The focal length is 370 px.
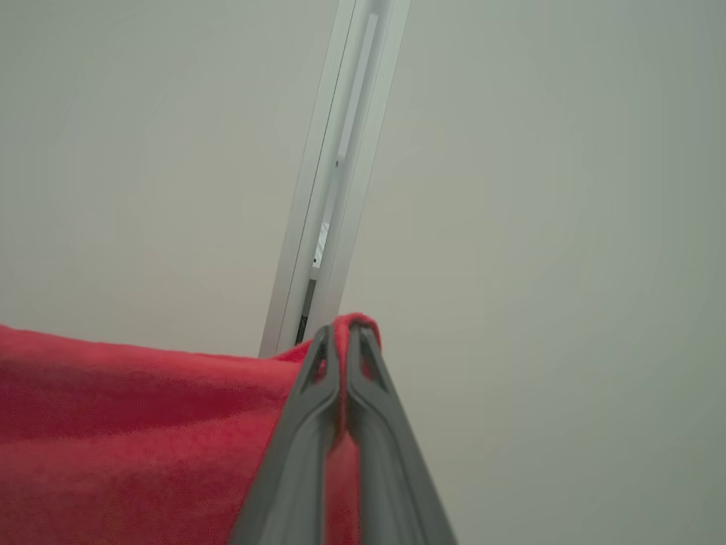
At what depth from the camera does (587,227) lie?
0.416 meters

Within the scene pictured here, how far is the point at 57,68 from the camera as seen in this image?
44.2cm

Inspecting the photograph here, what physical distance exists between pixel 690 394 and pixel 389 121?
1.416 feet

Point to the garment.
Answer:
[44, 431]

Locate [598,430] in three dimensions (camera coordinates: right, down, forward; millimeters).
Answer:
(243, 164, 399)

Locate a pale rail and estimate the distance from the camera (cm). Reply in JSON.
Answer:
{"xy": [339, 175], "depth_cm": 43.1}

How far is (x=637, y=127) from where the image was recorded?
0.420 m

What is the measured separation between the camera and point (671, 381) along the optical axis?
0.399m

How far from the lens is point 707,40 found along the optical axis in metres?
0.423

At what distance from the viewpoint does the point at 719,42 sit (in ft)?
1.384

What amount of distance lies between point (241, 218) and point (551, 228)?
345 mm

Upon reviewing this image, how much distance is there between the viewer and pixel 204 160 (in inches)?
17.05

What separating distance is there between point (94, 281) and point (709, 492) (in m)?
0.711

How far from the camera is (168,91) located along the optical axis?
0.440 metres

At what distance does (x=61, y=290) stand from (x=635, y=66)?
713 millimetres

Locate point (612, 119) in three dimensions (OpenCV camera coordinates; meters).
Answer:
(0.273, -0.168, 0.422)
